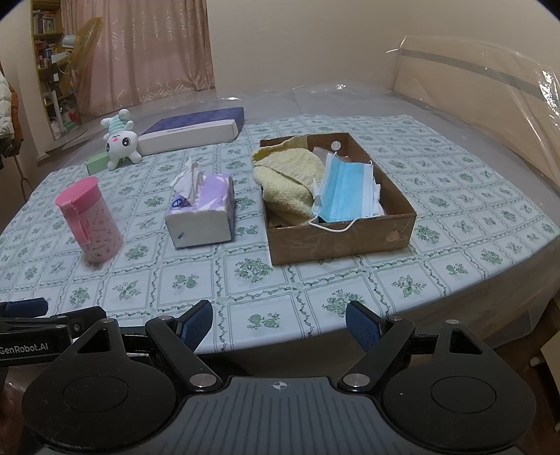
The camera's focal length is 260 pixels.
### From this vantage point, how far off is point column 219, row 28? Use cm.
approx. 113.6 centimeters

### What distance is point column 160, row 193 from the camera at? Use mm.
approx. 567 millimeters

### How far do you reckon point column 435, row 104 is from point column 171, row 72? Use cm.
approx. 209.9 centimeters

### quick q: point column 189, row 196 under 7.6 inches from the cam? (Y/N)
N

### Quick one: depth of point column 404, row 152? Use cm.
approx. 68.0 centimeters

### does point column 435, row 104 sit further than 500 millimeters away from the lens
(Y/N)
Y

